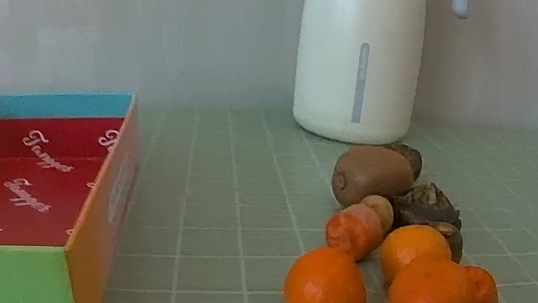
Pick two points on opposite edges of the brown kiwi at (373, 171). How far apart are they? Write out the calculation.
Physical size ≈ 5.8 cm
Opposite edges: (331, 180), (410, 164)
Apparent size = √((410 − 331)² + (180 − 164)²) = 81 px
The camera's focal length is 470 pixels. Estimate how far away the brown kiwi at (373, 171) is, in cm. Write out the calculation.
Distance = focal length × physical size / apparent size = 470 × 5.8 / 81 = 33.7 cm
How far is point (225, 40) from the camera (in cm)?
52.6
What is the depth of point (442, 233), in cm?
26.4
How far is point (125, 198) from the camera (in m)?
0.31
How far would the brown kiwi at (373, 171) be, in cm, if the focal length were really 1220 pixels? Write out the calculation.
Distance = focal length × physical size / apparent size = 1220 × 5.8 / 81 = 87.4 cm
